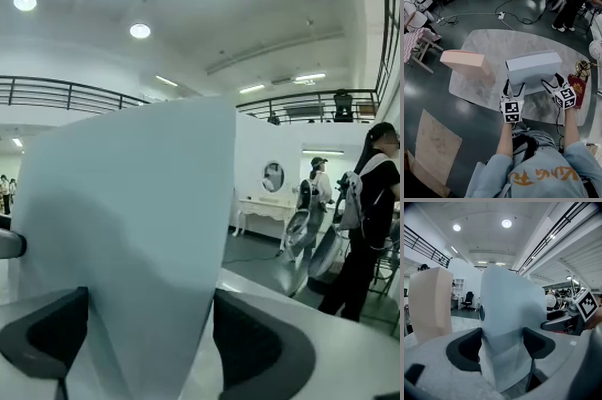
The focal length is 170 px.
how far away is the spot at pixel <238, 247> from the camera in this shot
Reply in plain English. The spot at pixel <238, 247> sits 279 cm from the camera.
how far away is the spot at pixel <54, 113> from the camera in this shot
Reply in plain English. The spot at pixel <54, 113> sits 276 cm from the camera.
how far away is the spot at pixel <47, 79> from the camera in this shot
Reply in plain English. The spot at pixel <47, 79> sits 251 cm from the camera.
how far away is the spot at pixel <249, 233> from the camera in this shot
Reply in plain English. The spot at pixel <249, 233> sits 359 cm from the camera.
